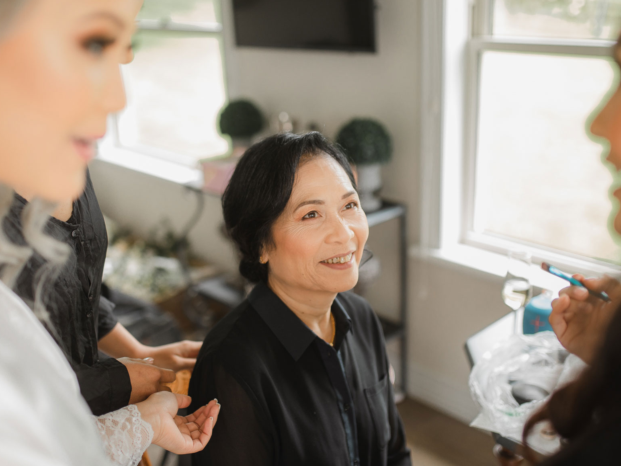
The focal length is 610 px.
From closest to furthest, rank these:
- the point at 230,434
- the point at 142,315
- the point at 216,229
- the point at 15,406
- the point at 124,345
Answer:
the point at 15,406 → the point at 230,434 → the point at 124,345 → the point at 142,315 → the point at 216,229

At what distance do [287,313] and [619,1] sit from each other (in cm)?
154

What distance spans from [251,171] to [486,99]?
147cm

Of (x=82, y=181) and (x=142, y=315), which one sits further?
(x=142, y=315)

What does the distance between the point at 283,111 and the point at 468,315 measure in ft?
4.27

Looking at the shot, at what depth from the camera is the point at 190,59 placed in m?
3.64

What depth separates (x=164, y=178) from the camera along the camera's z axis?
3749 mm

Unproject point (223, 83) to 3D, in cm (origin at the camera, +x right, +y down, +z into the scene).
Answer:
(-51, -87, 354)

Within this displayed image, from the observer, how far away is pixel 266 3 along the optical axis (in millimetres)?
2730

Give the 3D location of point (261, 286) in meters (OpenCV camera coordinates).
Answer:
(-0.11, 0.11, 1.30)

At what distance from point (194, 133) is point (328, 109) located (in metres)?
1.37

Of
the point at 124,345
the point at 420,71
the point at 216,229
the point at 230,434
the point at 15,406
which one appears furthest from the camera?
the point at 216,229

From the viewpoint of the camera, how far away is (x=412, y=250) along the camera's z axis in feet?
8.50

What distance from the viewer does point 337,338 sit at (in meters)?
1.35

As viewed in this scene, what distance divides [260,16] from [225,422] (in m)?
2.13

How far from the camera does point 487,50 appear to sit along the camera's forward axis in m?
2.26

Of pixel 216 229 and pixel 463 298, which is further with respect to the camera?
pixel 216 229

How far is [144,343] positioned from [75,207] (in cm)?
167

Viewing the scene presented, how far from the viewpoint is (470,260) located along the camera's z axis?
2434 mm

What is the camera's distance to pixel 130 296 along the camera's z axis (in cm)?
289

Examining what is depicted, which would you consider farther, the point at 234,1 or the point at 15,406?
the point at 234,1

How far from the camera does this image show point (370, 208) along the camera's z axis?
243 cm

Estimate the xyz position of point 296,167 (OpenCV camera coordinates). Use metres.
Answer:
(-0.03, -0.13, 1.19)
